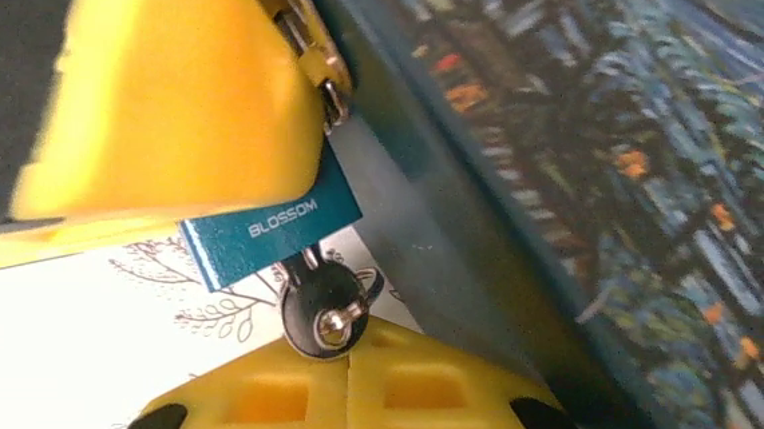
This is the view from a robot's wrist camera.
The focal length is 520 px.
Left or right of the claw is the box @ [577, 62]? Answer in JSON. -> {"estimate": "right"}
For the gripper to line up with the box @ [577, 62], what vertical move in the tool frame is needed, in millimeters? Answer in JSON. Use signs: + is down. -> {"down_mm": -57}
